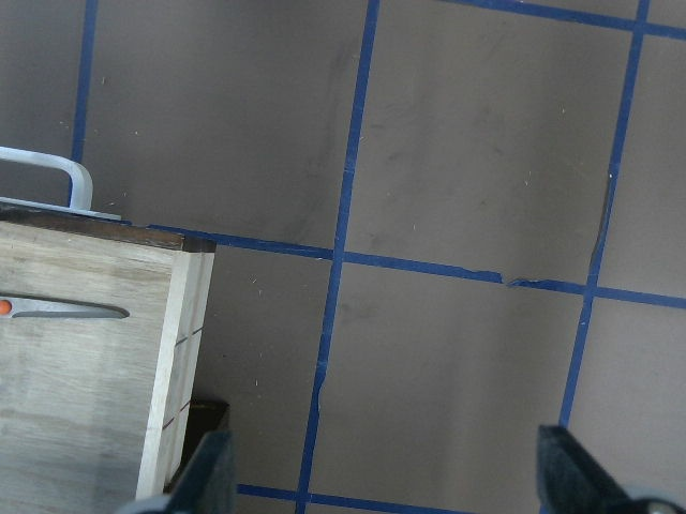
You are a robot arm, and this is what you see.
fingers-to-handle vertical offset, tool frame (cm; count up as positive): 8.8
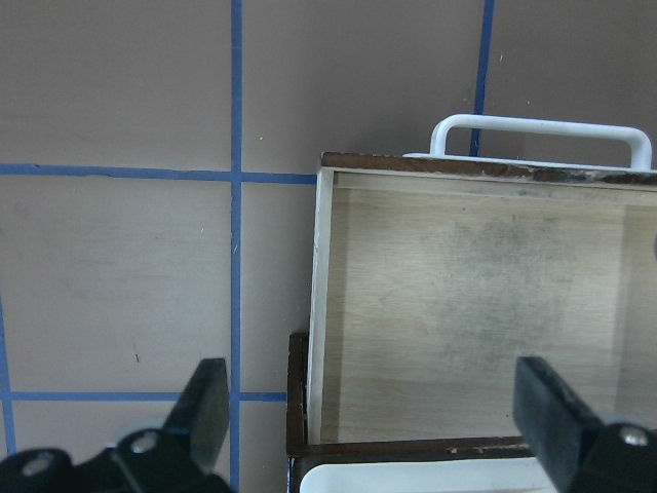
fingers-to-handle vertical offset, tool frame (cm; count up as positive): 7.6
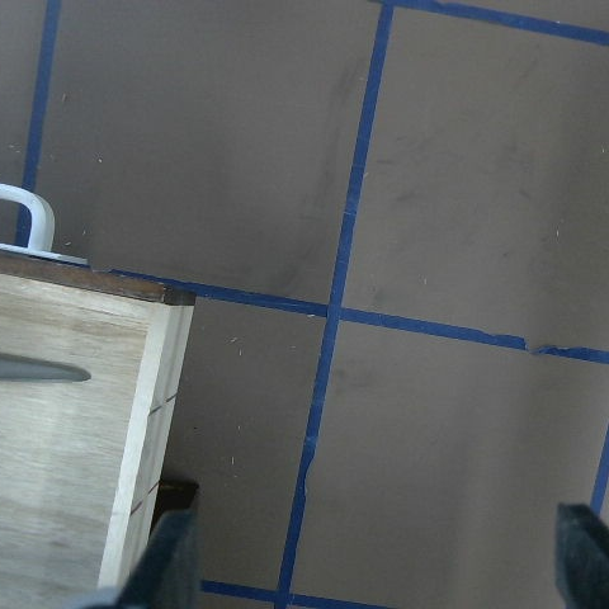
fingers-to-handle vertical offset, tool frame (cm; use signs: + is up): 8.8
